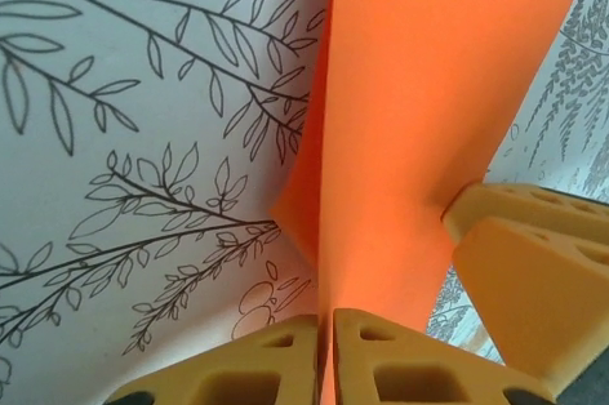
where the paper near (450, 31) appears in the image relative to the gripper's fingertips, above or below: Above.
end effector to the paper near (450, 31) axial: 3.7 centimetres.
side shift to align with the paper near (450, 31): Right 2.6 centimetres.
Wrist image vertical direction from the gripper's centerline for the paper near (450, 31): Up.
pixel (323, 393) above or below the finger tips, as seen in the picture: Below.
